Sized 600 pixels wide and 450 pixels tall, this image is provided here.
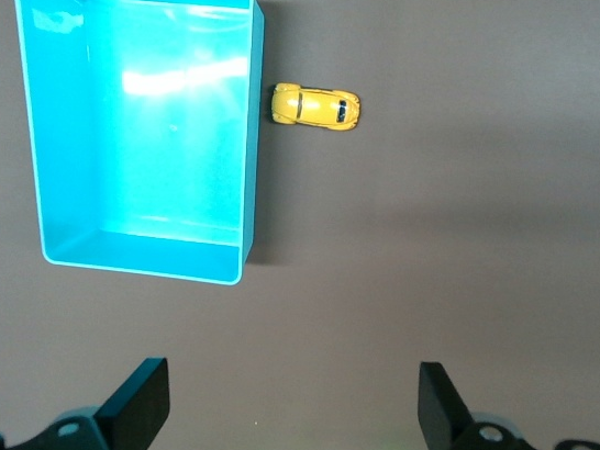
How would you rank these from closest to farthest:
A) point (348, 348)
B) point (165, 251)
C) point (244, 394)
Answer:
point (165, 251), point (348, 348), point (244, 394)

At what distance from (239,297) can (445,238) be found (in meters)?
0.30

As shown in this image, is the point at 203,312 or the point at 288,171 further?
the point at 203,312

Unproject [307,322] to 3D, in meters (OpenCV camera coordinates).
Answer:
(0.011, 0.140, 0.614)

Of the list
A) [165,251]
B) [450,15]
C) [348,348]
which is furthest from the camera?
[348,348]

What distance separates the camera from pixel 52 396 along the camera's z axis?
71.0cm

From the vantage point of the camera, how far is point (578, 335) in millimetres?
571

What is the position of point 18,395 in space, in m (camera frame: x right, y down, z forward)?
(-0.462, 0.281, 0.717)

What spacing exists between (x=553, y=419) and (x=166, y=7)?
2.555 feet

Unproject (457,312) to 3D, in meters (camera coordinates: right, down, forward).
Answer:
(0.220, 0.122, 0.582)

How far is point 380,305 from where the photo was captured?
0.59m

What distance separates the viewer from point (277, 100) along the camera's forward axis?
0.51 m

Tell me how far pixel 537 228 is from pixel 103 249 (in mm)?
559

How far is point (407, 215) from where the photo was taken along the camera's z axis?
551 millimetres

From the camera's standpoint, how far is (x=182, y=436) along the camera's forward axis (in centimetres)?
70.5

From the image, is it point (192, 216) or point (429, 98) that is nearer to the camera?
point (429, 98)

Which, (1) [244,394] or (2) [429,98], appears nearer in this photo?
(2) [429,98]

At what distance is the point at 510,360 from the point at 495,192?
0.25 m

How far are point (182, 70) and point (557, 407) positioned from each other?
27.77 inches

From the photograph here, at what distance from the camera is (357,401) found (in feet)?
2.12

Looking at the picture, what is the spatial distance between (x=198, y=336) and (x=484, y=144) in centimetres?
48.1

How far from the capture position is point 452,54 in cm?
48.7

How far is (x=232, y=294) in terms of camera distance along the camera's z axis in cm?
61.6
